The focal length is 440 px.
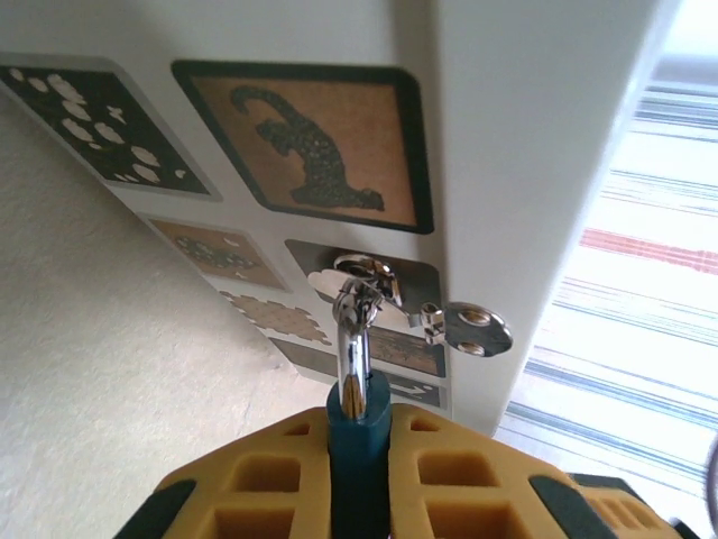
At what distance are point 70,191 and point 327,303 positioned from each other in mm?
58

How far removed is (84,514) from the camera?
114 millimetres

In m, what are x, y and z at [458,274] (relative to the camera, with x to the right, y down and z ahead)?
(0.015, 0.001, 0.064)

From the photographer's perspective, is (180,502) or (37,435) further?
(37,435)

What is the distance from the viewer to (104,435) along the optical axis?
0.11 m

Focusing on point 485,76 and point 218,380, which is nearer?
point 485,76

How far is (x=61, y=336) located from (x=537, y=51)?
0.10m

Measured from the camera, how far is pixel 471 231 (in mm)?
55

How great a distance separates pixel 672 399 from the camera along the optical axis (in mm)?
632

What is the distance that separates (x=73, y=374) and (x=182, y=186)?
0.06m

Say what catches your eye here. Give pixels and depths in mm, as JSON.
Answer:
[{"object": "thin silvery shackle", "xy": [352, 337], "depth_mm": 67}, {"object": "padlock", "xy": [358, 402], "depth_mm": 67}, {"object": "white box", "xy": [505, 135], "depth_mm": 42}, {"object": "metal hasp", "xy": [370, 279], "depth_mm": 74}]

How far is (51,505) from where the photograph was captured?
0.10m

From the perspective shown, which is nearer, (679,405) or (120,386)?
(120,386)

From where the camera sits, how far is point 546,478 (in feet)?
0.20

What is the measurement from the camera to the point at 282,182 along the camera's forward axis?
6.2 cm

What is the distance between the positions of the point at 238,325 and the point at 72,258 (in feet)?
0.24

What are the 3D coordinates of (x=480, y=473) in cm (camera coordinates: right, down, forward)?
(2.0, 3.3, 6.9)

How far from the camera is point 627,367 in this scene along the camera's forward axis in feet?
2.15
